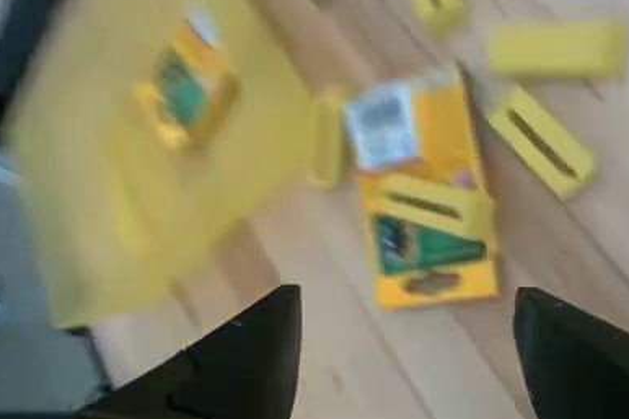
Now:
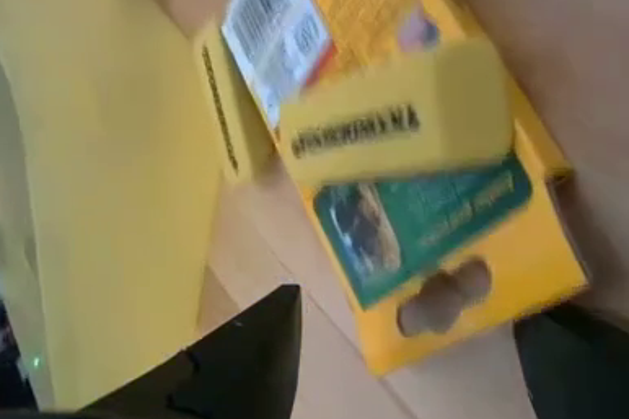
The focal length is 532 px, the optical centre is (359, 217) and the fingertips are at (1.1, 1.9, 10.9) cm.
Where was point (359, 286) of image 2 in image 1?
[386, 265]
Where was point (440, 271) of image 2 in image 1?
[436, 272]
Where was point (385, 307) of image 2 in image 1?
[399, 279]
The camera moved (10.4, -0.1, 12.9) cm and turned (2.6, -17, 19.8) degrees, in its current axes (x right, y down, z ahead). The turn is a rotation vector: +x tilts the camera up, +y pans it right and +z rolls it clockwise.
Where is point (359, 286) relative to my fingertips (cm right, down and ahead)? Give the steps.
Match in image 1: (386, 265)
Lens distortion: small
With the camera's turn undone = (386, 265) rotated by (-2.6, 17, -19.8) degrees = (570, 252)
Parallax in x = 570 − 359 = 211 px
Pixels from centre = 570 − 359 = 211 px
Depth = (focal length × move right − pixels from centre × move ahead) / parallax = (532 × 10.4 − 211 × 12.9) / 211 = (5532.8 − 2721.9) / 211 = 2810.9 / 211 = 13.3 cm
Right of the camera = (x − centre x) × depth / focal length = (359 − 359) × 13.3 / 532 = 0.0 cm
Down from the camera = (y − centre y) × depth / focal length = (286 − 217) × 13.3 / 532 = 1.7 cm
From the fingertips = (right, down, depth) − fingertips = (0.0, 1.7, 13.3) − (1.1, 1.9, 10.9) = (-1.1, -0.2, 2.4) cm
Between the fingers? no
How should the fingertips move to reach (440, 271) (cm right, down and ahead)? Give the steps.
Match in image 1: (436, 272)
Lens distortion: small
With the camera's turn undone = (436, 272) rotated by (-2.6, 17, -19.8) degrees = (628, 241)
Parallax in x = 628 − 440 = 188 px
Pixels from centre = 628 − 359 = 269 px
Depth = (focal length × move right − pixels from centre × move ahead) / parallax = (532 × 10.4 − 269 × 12.9) / 188 = (5532.8 − 3470.1) / 188 = 2062.7 / 188 = 11.0 cm
Right of the camera = (x − centre x) × depth / focal length = (440 − 359) × 11.0 / 532 = 1.7 cm
Down from the camera = (y − centre y) × depth / focal length = (271 − 217) × 11.0 / 532 = 1.1 cm
From the fingertips = (right, down, depth) − fingertips = (1.7, 1.1, 11.0) − (1.1, 1.9, 10.9) = (0.6, -0.8, 0.1) cm
Between the fingers? yes
